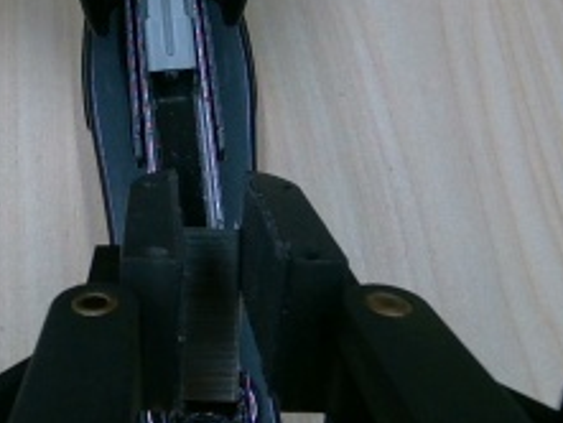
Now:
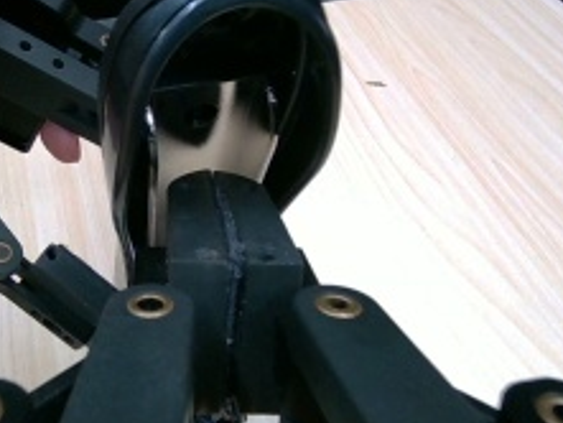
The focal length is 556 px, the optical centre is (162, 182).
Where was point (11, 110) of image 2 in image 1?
out of view
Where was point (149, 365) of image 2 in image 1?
on the gripper
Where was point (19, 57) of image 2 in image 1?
out of view
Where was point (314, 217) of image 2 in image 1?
out of view
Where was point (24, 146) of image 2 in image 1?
out of view
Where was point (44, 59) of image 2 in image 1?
out of view
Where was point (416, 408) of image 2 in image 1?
on the gripper
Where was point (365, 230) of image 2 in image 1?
out of view
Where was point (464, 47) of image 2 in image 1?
out of view
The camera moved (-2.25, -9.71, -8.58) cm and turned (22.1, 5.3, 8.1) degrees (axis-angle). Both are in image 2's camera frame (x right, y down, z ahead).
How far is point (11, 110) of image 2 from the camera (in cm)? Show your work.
Match in image 1: out of view, so can't triangulate
Depth ≈ 17.8 cm
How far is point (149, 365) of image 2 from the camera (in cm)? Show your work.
Match in image 1: it moves with the camera, so can't triangulate
Depth ≈ 6.0 cm
